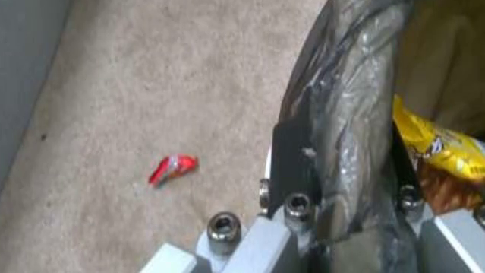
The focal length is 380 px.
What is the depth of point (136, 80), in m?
0.703
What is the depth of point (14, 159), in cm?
61.1
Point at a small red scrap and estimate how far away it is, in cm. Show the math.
Location: (174, 166)
Opposite edges: (149, 177), (193, 157)
Apparent size = √((193 - 149)² + (177 - 157)²) = 48 px
Real size ≈ 7.1 cm
Depth = focal length · real size / apparent size = 380 · 7.1 / 48 = 56.2 cm
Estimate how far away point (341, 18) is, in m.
0.125
